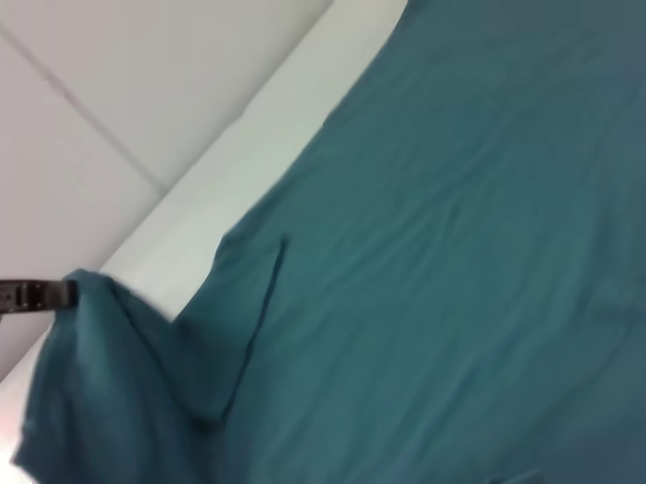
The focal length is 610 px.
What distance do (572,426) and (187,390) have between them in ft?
0.975

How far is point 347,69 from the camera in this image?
0.786 m

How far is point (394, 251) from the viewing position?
444 millimetres

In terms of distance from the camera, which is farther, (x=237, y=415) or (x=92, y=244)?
(x=92, y=244)

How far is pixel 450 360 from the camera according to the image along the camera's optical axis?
341mm

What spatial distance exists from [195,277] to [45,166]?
13.40 inches

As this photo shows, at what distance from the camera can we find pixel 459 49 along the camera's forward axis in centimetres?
60.5

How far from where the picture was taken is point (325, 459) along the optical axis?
35.3 cm

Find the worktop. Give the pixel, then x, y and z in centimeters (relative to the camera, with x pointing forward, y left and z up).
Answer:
[221,193], at (78.1, 13.7, 6.6)

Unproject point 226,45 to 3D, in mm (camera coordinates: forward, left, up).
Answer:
(972, 161, 314)

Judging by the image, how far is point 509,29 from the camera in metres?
0.565

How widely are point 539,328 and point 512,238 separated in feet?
0.247

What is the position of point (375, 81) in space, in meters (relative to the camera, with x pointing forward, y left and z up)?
(0.687, -0.053, 0.183)

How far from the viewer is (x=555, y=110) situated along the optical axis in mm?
435

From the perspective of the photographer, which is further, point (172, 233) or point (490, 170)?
point (172, 233)

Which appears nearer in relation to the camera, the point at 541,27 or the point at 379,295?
the point at 379,295

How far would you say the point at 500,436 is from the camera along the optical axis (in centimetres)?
29.4

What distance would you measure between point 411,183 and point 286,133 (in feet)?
1.053

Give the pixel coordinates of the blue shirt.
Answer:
(435, 263)
